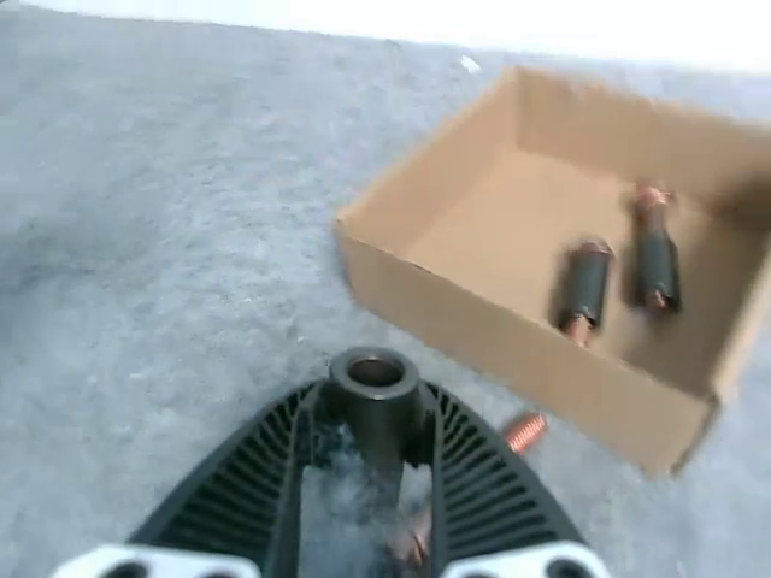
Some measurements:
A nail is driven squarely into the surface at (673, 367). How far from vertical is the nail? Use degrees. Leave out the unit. 1
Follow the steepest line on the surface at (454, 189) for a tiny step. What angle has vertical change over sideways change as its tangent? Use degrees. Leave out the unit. 87
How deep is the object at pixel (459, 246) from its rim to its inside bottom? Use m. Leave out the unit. 0.05
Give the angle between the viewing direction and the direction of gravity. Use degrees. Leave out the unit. 44
